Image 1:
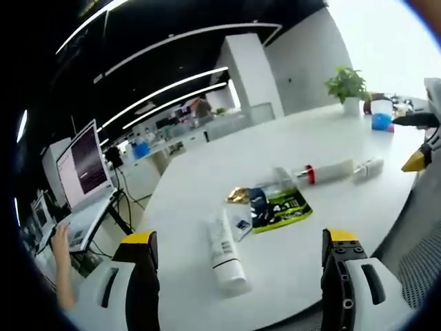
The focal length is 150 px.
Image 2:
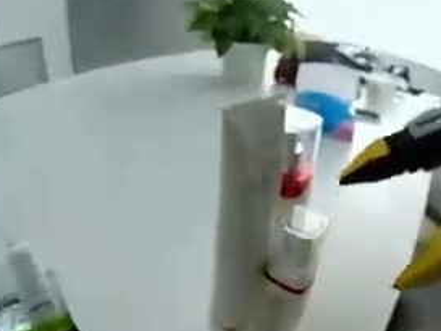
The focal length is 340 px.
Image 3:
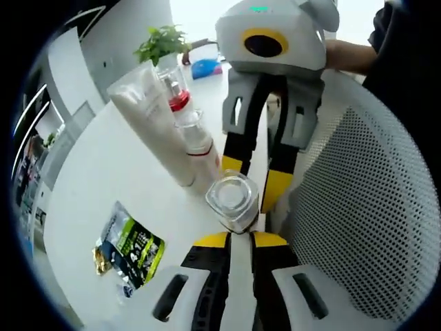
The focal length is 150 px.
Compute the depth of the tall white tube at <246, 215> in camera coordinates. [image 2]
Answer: 0.6 feet
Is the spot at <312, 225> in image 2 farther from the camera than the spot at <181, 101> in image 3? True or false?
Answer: true
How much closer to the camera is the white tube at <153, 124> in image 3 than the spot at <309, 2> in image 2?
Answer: 6.4 feet
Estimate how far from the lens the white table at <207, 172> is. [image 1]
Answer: 1.9 feet
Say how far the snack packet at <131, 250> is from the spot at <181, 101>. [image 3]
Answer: 0.8 feet
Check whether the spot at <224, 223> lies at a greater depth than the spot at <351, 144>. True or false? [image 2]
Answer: false
